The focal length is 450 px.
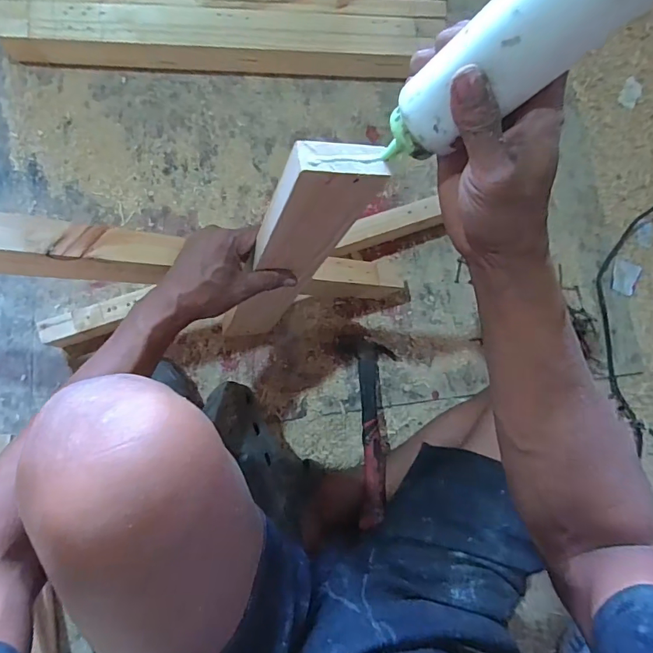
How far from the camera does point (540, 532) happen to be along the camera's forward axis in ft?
1.174

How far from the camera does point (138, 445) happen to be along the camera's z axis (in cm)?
23.1

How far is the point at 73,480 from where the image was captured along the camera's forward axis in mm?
225

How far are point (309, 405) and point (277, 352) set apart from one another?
99 millimetres

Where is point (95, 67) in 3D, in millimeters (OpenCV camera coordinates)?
(-396, -444, 741)

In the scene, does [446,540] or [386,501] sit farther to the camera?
[386,501]

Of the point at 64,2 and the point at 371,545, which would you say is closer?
the point at 371,545

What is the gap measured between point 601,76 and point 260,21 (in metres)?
0.620

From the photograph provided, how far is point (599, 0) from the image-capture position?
0.215 metres

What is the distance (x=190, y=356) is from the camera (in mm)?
710

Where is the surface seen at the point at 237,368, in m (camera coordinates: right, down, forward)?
(-0.144, 0.065, 0.717)

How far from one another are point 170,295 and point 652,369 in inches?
30.43

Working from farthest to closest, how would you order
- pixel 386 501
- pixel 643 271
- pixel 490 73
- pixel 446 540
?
pixel 643 271, pixel 386 501, pixel 446 540, pixel 490 73

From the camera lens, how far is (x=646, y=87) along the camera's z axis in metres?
0.841

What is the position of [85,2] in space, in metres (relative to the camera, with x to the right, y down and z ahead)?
(-0.389, -0.522, 0.694)

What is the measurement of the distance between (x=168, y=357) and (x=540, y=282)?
0.560 m

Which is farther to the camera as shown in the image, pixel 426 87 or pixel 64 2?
pixel 64 2

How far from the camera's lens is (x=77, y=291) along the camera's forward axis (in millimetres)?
695

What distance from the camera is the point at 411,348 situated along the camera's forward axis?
754mm

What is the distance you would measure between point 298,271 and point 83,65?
0.594m

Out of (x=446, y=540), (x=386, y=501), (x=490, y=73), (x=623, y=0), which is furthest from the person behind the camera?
(x=386, y=501)

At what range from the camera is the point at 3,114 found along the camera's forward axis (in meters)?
0.721

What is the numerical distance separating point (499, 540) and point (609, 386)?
0.380 metres
